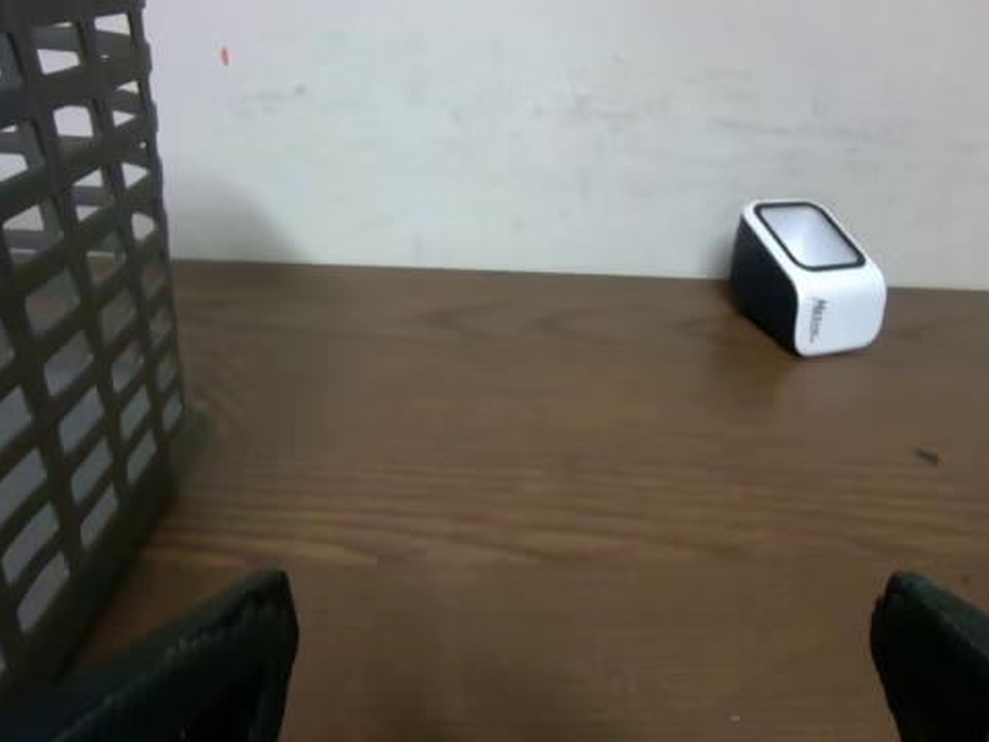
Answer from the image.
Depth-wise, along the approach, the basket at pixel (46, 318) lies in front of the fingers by 5.0 inches.
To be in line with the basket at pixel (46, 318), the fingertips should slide 6.7 inches left.
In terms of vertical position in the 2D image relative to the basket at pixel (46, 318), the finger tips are further down.
